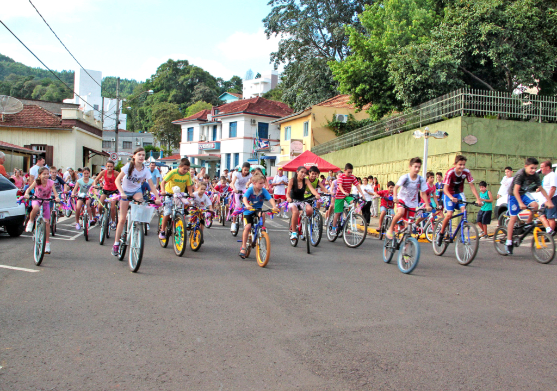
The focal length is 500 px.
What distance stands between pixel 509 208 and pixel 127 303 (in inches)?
300

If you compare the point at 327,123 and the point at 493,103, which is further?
the point at 327,123

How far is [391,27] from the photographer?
27.0 meters

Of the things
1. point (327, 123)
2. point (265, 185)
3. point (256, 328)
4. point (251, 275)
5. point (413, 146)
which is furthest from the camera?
point (327, 123)

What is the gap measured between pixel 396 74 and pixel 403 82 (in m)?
0.51

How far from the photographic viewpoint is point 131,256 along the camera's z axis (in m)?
7.87

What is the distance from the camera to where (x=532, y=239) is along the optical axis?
9.57m

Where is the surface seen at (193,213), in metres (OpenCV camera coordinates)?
(-1.71, 0.37, 10.09)

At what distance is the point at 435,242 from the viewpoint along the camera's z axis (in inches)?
403

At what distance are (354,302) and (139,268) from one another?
146 inches

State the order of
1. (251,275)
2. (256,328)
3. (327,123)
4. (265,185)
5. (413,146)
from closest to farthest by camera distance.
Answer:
(256,328)
(251,275)
(265,185)
(413,146)
(327,123)

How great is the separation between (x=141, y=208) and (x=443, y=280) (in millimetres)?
4774

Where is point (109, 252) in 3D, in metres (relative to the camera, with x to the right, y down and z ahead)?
(-3.33, 1.11, 9.88)

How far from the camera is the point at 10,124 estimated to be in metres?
36.5

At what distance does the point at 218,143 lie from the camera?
57.1 meters

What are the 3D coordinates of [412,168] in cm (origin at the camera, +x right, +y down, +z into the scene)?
(241, -49, 901)

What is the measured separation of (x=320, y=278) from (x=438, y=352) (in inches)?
134

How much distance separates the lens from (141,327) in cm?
501

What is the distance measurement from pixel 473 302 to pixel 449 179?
4144 millimetres

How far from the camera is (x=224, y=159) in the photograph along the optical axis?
186 feet

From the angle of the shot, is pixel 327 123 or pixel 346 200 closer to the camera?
pixel 346 200

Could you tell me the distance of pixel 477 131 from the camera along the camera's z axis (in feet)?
54.9

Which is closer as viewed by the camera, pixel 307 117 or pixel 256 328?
pixel 256 328
